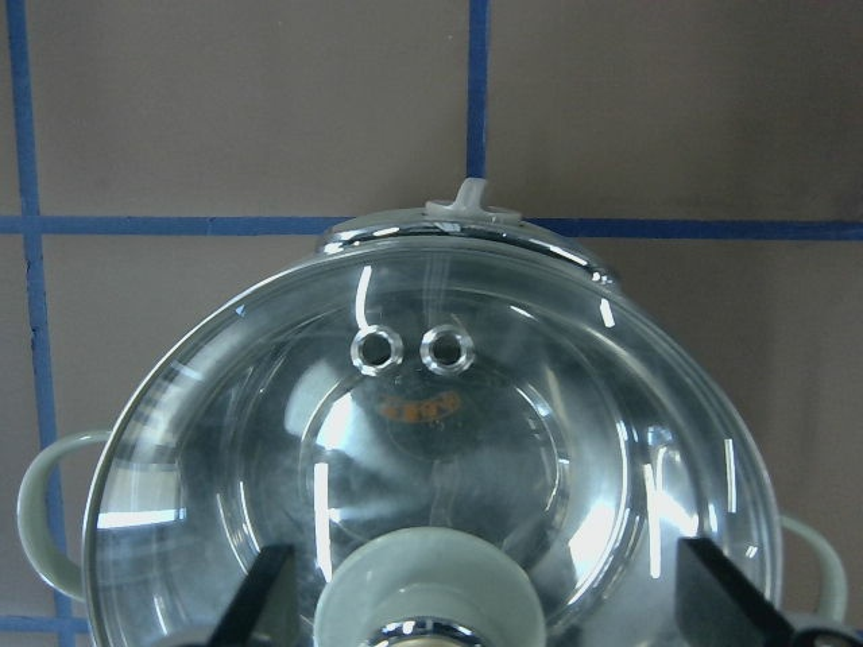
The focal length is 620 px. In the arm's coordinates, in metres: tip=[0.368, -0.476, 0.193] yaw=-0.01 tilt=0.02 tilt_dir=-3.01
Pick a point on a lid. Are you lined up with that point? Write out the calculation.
Lid: pixel (445, 417)
Spot straight below the gripper: (470, 446)
Offset right in the picture ≈ -0.010 m
Offset up in the picture ≈ 0.013 m
Picture right, in the arm's axes = (cos(yaw), sin(yaw)) = (cos(-0.01), sin(-0.01)) = (1.000, -0.010)
Picture up, in the arm's axes = (-sin(yaw), cos(yaw)) = (0.010, 1.000)
Move = offset right · picture right + offset up · picture up = -0.010 · (1.000, -0.010) + 0.013 · (0.010, 1.000) = (-0.010, 0.013) m
New position = tip + move = (0.368, -0.476) + (-0.010, 0.013) = (0.358, -0.463) m
Length of the move = √((-0.010)² + 0.013²) = 0.016 m
Lined up (within 0.02 m)? 0.016 < 0.02, so yes
